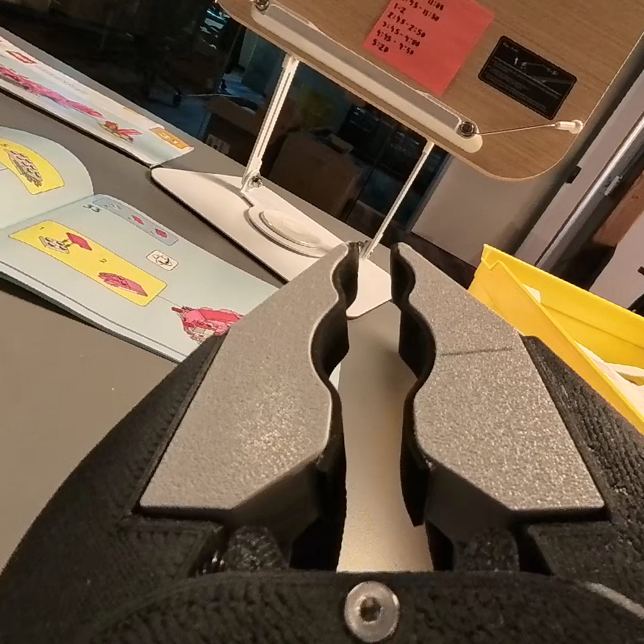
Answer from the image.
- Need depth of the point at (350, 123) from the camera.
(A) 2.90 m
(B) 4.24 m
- B
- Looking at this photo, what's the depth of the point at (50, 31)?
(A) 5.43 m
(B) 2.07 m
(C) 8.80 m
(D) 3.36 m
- D
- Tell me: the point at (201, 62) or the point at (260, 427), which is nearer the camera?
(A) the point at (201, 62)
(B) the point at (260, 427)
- B
